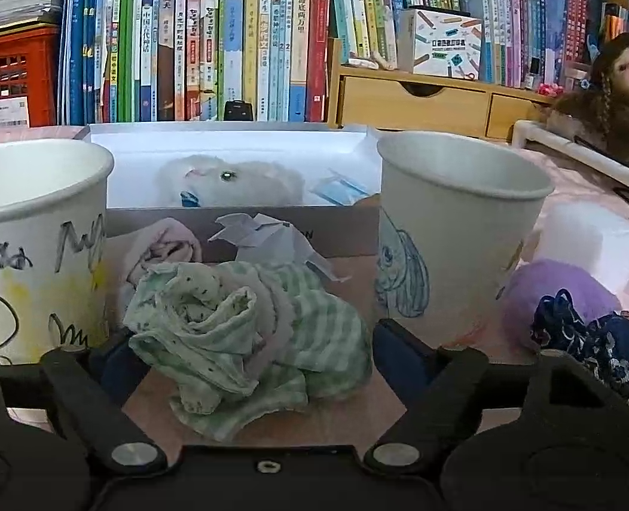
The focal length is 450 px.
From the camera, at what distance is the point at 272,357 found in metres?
0.135

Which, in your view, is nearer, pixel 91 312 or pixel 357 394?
pixel 91 312

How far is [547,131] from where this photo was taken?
576 mm

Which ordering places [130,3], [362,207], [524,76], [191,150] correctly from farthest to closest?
[524,76]
[130,3]
[191,150]
[362,207]

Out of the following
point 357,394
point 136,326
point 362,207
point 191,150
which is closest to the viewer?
point 136,326

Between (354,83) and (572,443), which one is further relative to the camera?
(354,83)

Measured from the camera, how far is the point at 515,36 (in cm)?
61.0

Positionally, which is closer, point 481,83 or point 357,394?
point 357,394

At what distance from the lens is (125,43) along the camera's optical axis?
0.501 m

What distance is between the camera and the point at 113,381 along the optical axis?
0.105 metres

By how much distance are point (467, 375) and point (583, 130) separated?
0.560 meters

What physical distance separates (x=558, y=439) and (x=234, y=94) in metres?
0.614

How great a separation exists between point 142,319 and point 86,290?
0.023 metres

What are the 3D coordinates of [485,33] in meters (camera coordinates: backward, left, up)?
(-0.599, -0.276, 0.337)

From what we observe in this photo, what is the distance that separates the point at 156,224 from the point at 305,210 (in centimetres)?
8.7

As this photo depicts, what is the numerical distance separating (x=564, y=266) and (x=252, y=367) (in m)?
0.181

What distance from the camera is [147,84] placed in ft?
1.768

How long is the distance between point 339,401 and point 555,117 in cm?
56.8

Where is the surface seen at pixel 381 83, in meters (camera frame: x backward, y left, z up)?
(-0.576, -0.095, 0.233)

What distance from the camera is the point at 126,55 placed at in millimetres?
509

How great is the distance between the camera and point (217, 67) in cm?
56.5

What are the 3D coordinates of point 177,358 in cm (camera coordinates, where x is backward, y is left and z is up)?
(-12.6, 4.0, -3.1)

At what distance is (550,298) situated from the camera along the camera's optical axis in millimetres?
178
